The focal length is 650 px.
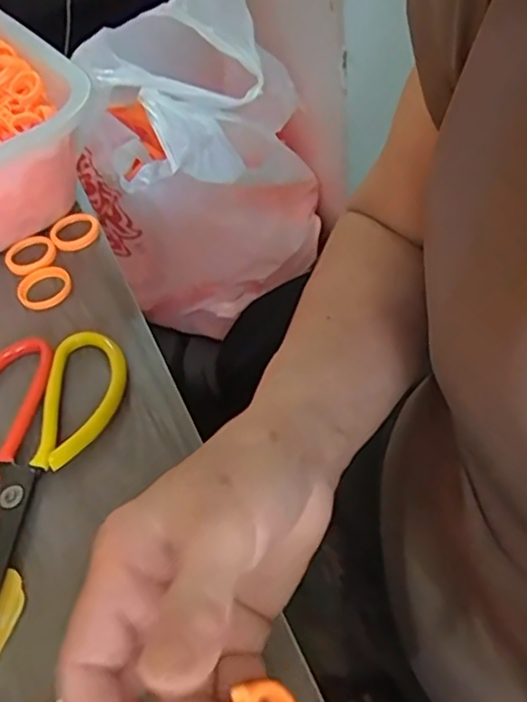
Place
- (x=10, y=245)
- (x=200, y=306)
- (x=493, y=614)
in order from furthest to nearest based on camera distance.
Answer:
(x=200, y=306) > (x=10, y=245) > (x=493, y=614)

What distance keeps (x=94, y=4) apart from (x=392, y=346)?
79.8 centimetres

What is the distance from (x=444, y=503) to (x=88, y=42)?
48.3 centimetres

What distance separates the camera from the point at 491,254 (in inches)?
8.83

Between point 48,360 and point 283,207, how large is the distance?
37.3 centimetres

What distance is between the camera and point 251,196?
63.9cm

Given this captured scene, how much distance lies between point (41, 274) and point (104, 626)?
290 mm

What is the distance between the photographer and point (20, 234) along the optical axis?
458 millimetres

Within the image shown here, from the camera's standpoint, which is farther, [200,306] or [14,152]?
[200,306]

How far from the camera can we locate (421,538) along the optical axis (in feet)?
1.085

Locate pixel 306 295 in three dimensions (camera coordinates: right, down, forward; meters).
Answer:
(0.023, -0.029, 0.345)

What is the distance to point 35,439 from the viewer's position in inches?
13.95

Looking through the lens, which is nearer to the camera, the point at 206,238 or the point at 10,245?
the point at 10,245

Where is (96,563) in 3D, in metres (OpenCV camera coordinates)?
(-0.055, 0.070, 0.217)

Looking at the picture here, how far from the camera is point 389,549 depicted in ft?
1.171

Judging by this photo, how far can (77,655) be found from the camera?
0.669ft

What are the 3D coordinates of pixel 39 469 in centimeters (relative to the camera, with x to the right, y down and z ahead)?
(-11.6, 6.1, 34.0)

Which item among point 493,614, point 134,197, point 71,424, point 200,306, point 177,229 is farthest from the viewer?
point 200,306

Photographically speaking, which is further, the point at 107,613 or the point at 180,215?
the point at 180,215

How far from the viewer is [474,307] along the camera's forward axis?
0.766 ft

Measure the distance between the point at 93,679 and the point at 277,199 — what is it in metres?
0.542

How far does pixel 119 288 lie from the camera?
16.87 inches

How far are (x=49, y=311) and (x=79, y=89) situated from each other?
0.144 metres
